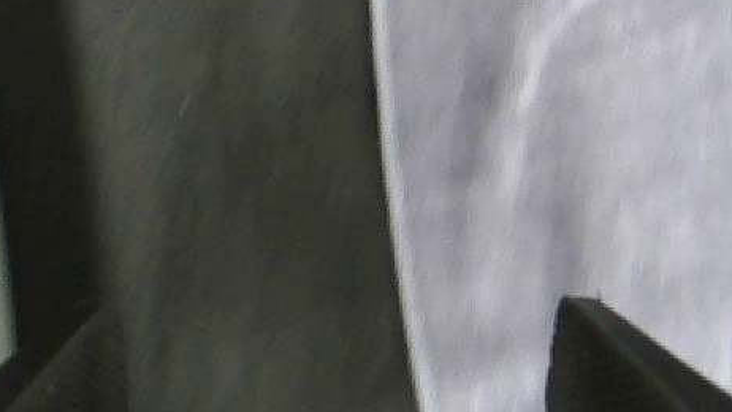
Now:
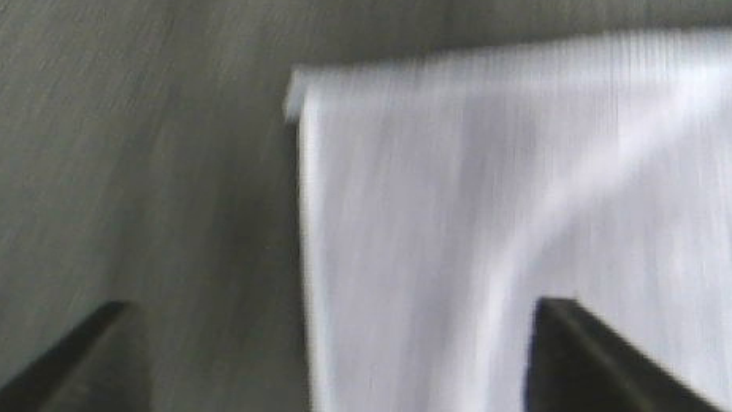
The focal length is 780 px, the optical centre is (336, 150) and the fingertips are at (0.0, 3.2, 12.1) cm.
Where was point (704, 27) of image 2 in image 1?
out of view
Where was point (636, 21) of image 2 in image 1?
out of view
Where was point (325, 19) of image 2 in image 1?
out of view
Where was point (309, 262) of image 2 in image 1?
[378, 36]
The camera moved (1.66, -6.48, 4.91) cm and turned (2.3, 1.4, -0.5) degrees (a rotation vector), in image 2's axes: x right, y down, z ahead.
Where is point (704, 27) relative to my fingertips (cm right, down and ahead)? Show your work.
In image 1: out of view, so can't triangulate
Estimated depth ≈ 25.9 cm
Right of the camera = (x - centre x) * depth / focal length = (704 - 336) * 25.9 / 780 = 12.2 cm
Down from the camera = (y - centre y) * depth / focal length = (27 - 150) * 25.9 / 780 = -4.1 cm
From the fingertips = (right, down, depth) - fingertips = (12.2, -4.1, 25.9) - (0.0, 3.2, 12.1) = (12.2, -7.3, 13.8) cm
Would closing now pinch that exact spot? no
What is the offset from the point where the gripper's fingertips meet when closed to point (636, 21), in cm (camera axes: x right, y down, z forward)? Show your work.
In image 1: out of view, so can't triangulate
Estimated depth ≈ 25.8 cm
Right of the camera = (x - centre x) * depth / focal length = (636 - 336) * 25.8 / 780 = 9.9 cm
Down from the camera = (y - centre y) * depth / focal length = (21 - 150) * 25.8 / 780 = -4.3 cm
From the fingertips = (right, down, depth) - fingertips = (9.9, -4.3, 25.8) - (0.0, 3.2, 12.1) = (9.9, -7.5, 13.7) cm
Would closing now pinch that exact spot? no
